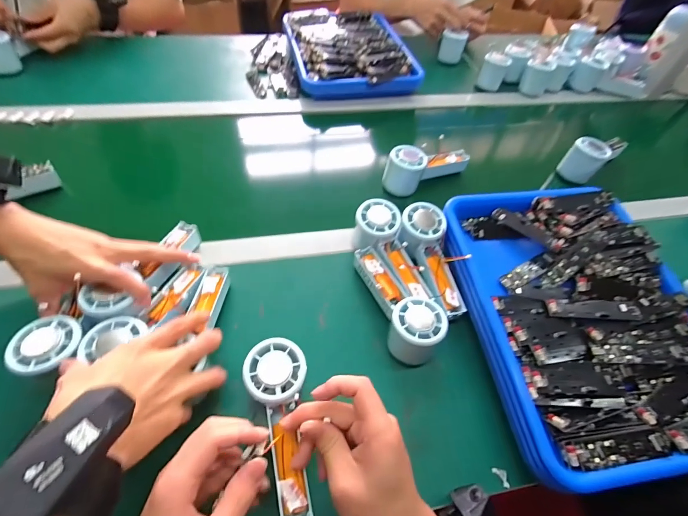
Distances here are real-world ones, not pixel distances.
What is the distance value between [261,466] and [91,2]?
94.9 cm

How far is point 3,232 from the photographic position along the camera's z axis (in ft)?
1.028

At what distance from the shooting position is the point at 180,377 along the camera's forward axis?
0.939 feet

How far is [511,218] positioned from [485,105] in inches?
18.46

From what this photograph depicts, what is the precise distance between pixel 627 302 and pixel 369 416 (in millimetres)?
341

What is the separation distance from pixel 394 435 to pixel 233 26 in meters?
2.171

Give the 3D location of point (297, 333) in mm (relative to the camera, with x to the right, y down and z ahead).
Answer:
(-57, 93, 414)

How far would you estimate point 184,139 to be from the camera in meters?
1.812

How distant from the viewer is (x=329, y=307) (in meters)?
0.431

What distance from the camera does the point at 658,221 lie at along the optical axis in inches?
24.61

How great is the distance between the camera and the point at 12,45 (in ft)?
2.131

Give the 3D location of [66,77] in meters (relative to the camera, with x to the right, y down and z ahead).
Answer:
(-0.588, -0.383, 0.719)

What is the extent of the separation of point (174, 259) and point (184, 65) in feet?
1.945

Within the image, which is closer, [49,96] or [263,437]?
[263,437]

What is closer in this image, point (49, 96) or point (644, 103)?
point (49, 96)

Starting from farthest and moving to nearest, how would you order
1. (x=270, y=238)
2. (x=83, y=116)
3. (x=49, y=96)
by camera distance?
1. (x=49, y=96)
2. (x=83, y=116)
3. (x=270, y=238)

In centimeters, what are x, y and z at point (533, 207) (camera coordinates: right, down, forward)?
(26.1, -7.0, 46.8)

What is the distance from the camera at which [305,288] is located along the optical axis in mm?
442

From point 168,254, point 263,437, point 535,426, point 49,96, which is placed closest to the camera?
point 263,437

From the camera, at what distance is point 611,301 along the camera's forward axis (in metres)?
0.392

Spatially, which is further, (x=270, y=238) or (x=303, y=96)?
(x=303, y=96)

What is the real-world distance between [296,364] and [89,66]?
2.713 feet

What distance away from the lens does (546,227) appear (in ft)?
1.490
